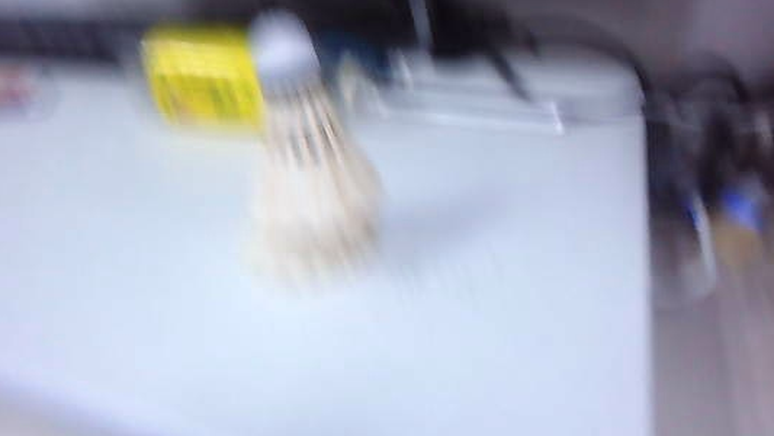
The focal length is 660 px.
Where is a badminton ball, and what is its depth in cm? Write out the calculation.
Pixel: (317, 199)
Edges: (313, 45), (316, 274)
Span in the image = sqrt((316 - 313)^2 + (274 - 45)^2) = 229 px
Real span ≈ 9.8 cm
Distance from the camera = focal length * real span / span in the image = 660 * 9.8 / 229 = 28.2 cm
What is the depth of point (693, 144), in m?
0.436
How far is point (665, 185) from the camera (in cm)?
40.4
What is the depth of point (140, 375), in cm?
25.7
